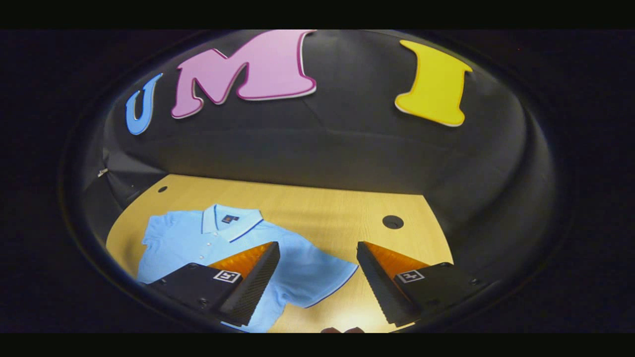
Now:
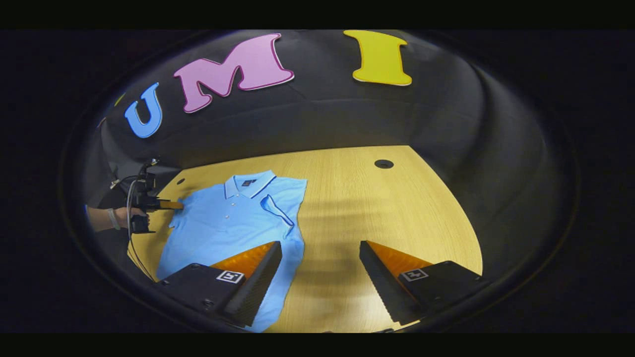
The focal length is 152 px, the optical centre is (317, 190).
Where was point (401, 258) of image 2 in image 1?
on the gripper
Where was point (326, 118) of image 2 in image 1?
[340, 154]
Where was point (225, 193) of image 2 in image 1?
[202, 226]
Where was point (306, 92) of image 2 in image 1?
[324, 115]
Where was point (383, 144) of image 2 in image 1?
[397, 191]
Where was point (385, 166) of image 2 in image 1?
[394, 226]
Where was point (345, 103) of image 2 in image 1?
[370, 139]
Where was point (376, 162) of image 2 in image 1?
[384, 219]
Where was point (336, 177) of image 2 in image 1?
[336, 236]
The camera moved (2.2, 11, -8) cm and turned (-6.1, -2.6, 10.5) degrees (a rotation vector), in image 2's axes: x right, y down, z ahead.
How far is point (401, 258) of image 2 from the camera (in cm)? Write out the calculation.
Match in image 1: it moves with the camera, so can't triangulate
Estimated depth ≈ 9.5 cm
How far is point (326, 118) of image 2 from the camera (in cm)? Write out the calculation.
Match in image 1: (340, 154)
Lens distortion: too large to triangulate
Estimated depth ≈ 41.4 cm
